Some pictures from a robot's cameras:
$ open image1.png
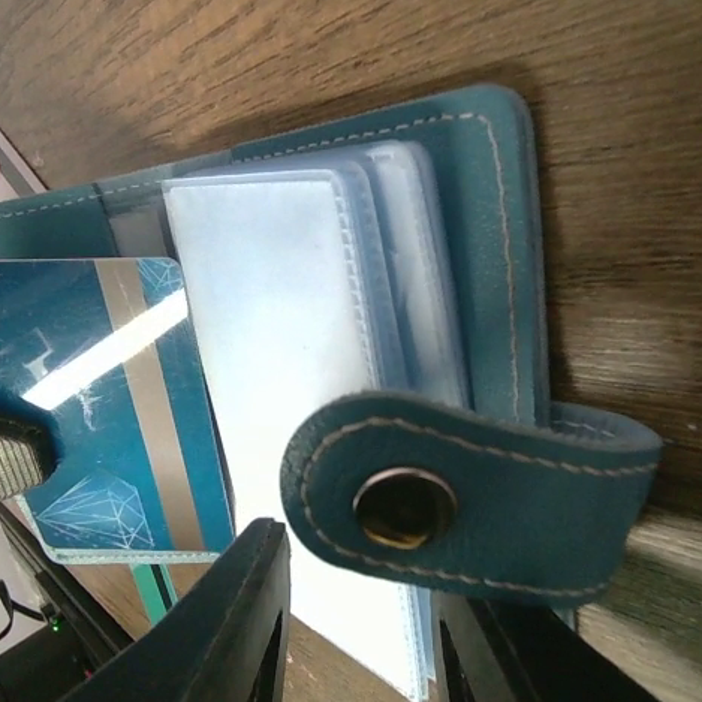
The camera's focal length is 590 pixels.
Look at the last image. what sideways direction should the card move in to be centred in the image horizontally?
right
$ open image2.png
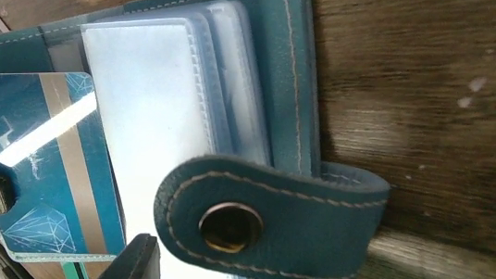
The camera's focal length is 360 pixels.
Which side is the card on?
left
